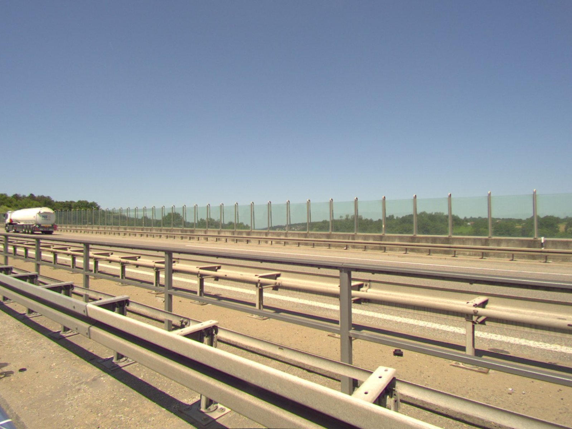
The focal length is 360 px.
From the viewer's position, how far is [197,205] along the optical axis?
36257mm

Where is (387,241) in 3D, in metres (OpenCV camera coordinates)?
(6.55, 1.70, 23.87)

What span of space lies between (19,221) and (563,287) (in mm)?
56107

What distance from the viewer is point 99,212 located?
162 ft

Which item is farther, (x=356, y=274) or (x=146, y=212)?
(x=146, y=212)

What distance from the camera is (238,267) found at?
1259 cm

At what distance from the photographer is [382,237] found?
948 inches

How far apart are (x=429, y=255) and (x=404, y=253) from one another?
1744 mm

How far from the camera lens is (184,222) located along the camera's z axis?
37.3 meters

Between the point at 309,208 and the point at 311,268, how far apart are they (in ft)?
47.3

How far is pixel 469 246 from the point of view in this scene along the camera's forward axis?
2085 cm

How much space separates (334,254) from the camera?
22.7 meters

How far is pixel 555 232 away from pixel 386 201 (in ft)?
28.7

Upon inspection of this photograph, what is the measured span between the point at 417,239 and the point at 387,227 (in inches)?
80.6

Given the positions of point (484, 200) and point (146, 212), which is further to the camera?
point (146, 212)

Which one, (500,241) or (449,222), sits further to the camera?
(449,222)

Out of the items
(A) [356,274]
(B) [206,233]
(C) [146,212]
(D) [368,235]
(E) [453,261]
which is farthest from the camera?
(C) [146,212]

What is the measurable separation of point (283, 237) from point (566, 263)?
17424mm

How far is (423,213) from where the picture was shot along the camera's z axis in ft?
75.2

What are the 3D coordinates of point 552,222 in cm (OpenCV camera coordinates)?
(1335, 37, 1909)

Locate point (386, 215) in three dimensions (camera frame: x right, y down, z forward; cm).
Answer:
(656, 5, 2404)

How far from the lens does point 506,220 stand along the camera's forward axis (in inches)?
793

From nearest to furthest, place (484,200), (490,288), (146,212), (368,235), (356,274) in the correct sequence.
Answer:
(490,288) → (356,274) → (484,200) → (368,235) → (146,212)
